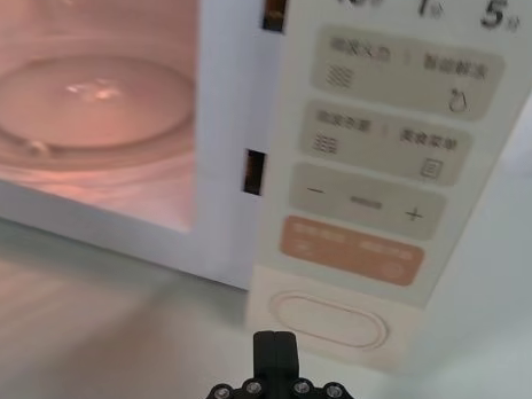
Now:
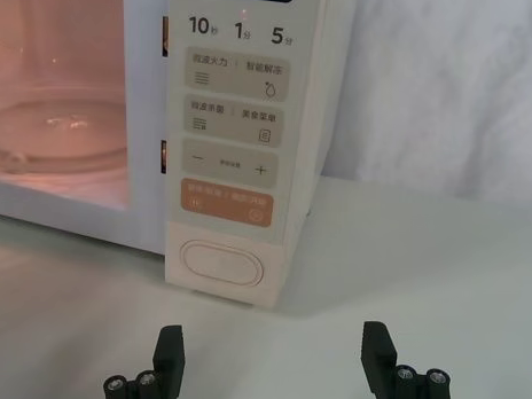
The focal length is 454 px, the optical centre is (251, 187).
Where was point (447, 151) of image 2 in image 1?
out of view
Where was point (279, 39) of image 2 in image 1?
[495, 20]
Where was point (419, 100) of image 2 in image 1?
hidden
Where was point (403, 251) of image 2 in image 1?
[520, 267]
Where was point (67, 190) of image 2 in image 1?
[106, 200]
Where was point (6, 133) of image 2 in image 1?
[18, 107]
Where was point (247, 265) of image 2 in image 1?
[365, 325]
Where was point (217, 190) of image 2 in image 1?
[338, 235]
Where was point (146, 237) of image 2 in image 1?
[214, 267]
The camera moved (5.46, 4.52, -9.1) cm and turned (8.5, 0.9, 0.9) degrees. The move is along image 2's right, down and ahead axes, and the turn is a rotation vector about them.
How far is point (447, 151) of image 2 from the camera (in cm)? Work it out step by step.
In image 1: out of view, so can't triangulate
Depth by eye ≈ 57.4 cm
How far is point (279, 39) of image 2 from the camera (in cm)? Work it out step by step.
In image 1: (495, 20)
Lens distortion: small
Without the rotation = (495, 20) rotated by (-8.5, -0.9, -0.9) degrees = (474, 91)
Disparity in x = 474 - 279 = 195 px
Pixels from centre = 474 - 251 = 223 px
Depth = (focal length · move right - pixels from centre · move ahead) / disparity = (454 · 5.46 - 223 · (-9.1)) / 195 = (2478.84 - (-2029.3)) / 195 = 4508.14 / 195 = 23.1 cm
